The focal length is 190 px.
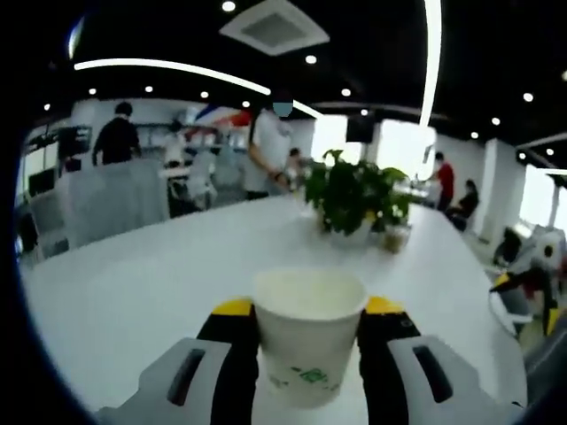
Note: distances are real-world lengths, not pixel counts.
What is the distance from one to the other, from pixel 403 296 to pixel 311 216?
1.900 ft

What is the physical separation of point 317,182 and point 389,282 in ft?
1.120

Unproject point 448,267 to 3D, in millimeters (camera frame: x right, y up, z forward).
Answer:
(508, -174, 494)

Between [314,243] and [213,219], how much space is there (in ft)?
1.399

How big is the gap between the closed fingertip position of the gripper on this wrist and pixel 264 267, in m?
0.342

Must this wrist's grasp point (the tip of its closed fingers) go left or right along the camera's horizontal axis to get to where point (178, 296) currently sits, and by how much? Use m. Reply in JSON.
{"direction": "left", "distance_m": 0.244}

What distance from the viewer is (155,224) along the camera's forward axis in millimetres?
576

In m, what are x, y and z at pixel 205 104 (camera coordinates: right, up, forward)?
(-2.628, 3.072, 3.978)

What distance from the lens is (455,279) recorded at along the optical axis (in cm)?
42.4

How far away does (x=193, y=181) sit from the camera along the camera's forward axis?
205.8 centimetres

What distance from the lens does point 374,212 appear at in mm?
551

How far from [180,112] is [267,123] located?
4.143 metres

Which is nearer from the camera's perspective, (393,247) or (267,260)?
(267,260)

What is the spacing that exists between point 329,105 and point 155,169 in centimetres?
499.4

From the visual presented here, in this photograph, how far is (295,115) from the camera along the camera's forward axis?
586.8 cm

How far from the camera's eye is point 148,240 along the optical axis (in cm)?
45.8

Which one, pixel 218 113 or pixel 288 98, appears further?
pixel 218 113

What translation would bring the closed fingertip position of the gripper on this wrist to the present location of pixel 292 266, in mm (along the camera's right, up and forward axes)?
(-22, -72, 344)

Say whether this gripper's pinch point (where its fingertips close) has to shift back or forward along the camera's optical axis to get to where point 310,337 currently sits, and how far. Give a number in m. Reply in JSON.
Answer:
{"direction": "back", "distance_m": 0.052}

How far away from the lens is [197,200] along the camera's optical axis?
7.470ft

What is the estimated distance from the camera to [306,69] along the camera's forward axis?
2912 millimetres

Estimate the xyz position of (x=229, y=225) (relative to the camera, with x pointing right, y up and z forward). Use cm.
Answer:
(-27.3, -2.9, 67.5)

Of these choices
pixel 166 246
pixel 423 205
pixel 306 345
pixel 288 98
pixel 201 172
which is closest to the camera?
pixel 306 345

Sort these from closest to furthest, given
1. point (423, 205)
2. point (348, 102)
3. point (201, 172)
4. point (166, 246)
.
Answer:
point (166, 246) → point (201, 172) → point (423, 205) → point (348, 102)

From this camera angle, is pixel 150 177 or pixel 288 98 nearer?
pixel 150 177

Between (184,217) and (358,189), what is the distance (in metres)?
0.680

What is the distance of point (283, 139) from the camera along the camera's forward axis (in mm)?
1245
